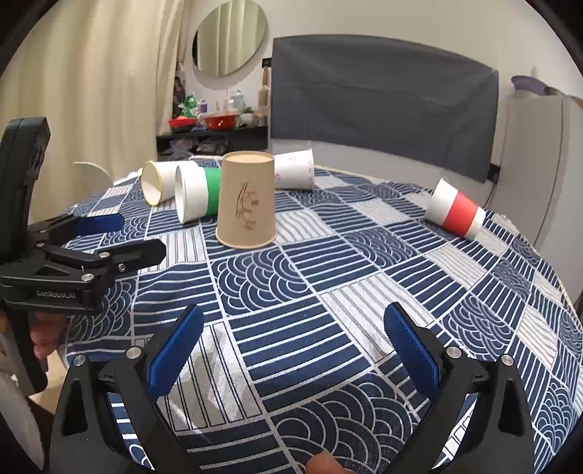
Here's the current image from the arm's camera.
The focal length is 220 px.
So how far is the surface at (244,372) from the surface at (407,383)? A rough figure will do.

about 10cm

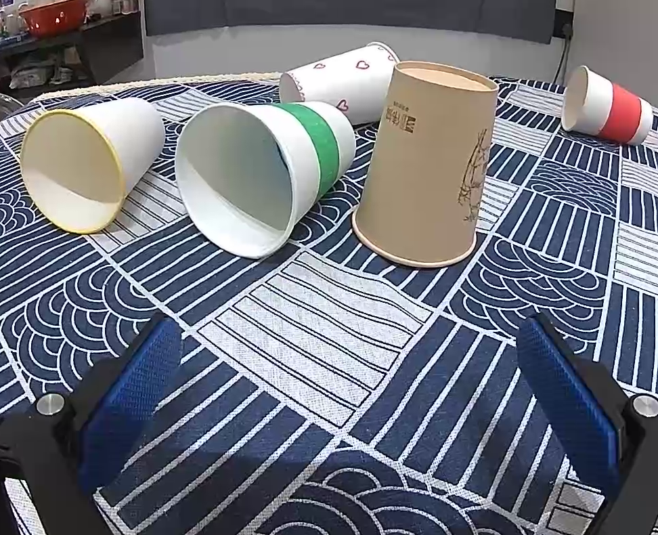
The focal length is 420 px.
So how far is the surface at (464,187) from the surface at (340,109)? A rough figure will do.

about 16cm

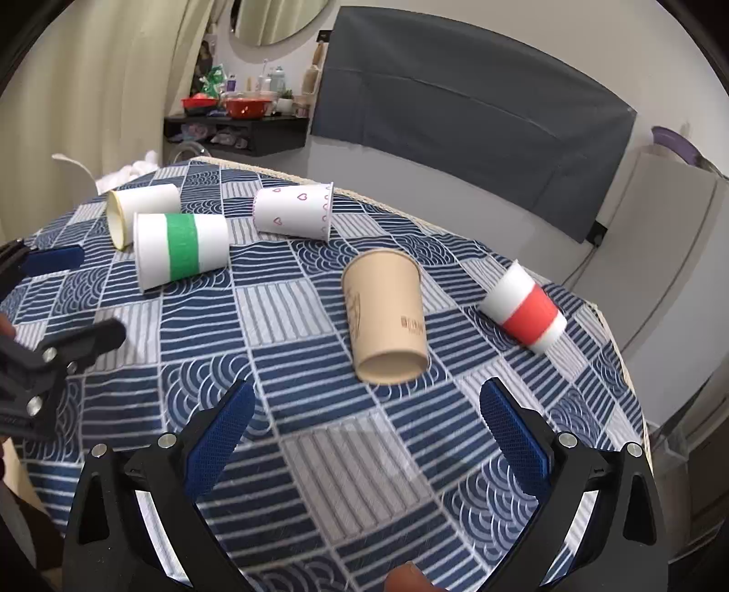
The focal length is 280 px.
So how far is the surface at (226,286) from the surface at (401,306)? A rough figure will do.

about 16cm

